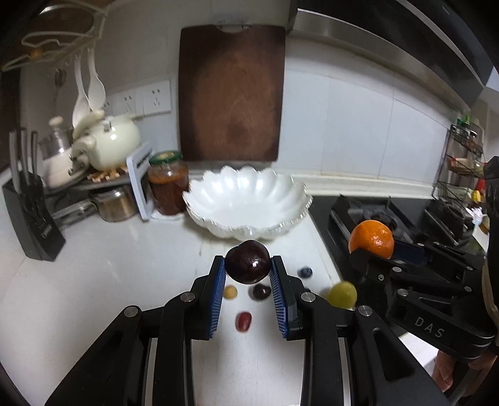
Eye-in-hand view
<question>Give the position of the dark plum in the camera frame (x right, y forward, z up), in cm.</question>
<answer>(0.1, 11.2, -3.0)</answer>
<question>Report x, y, z in cm for the blueberry, relative to the camera, with axes x right, y forward, z up.</question>
<answer>(10.0, 30.6, -10.2)</answer>
<question>Please state where the dark cherry is relative to the camera as three numbers (x, y, z) in cm, using axes x right, y forward, z up.</question>
<answer>(2.1, 26.7, -11.9)</answer>
